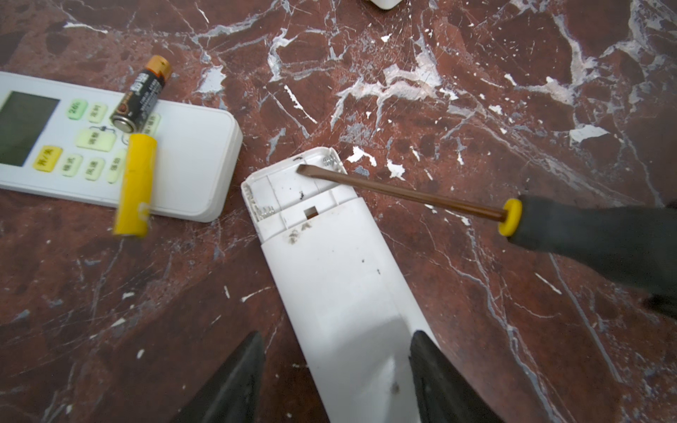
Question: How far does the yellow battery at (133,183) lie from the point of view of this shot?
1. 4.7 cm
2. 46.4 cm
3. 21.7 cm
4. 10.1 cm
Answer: 4

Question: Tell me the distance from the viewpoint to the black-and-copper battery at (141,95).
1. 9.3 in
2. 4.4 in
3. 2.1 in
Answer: 2

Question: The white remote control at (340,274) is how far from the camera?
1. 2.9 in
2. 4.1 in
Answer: 2

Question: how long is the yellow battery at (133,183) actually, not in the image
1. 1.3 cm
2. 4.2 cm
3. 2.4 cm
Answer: 2

